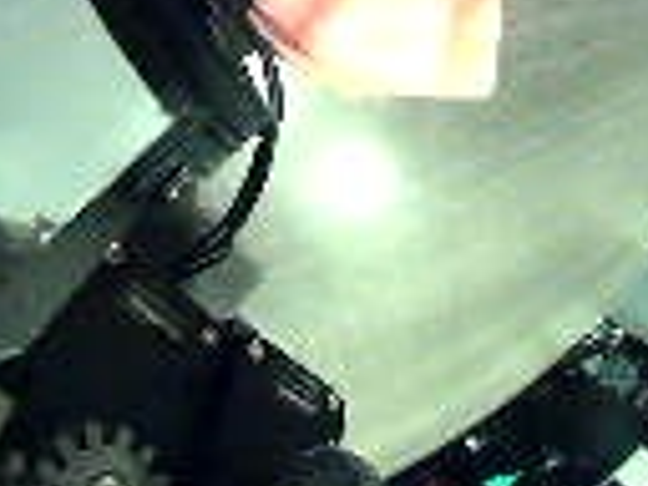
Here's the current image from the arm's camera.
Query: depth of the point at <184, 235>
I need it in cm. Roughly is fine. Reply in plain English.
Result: The point at <184, 235> lies at roughly 10 cm from the camera.
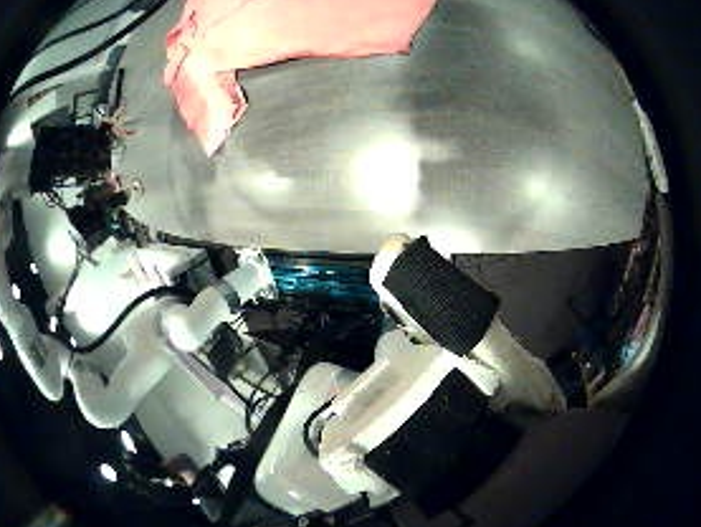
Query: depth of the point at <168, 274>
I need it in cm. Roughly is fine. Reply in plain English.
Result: The point at <168, 274> lies at roughly 123 cm from the camera.
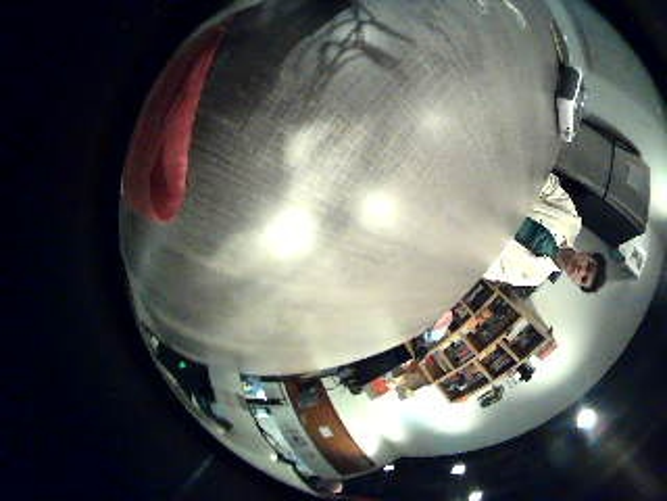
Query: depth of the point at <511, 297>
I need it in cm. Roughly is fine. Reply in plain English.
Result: The point at <511, 297> lies at roughly 139 cm from the camera.
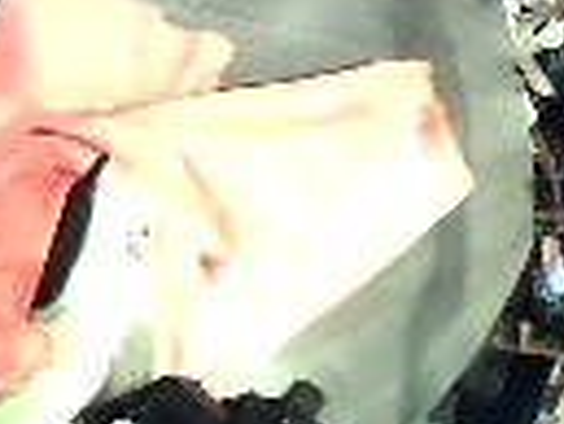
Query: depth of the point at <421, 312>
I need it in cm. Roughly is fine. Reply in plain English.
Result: The point at <421, 312> lies at roughly 43 cm from the camera.
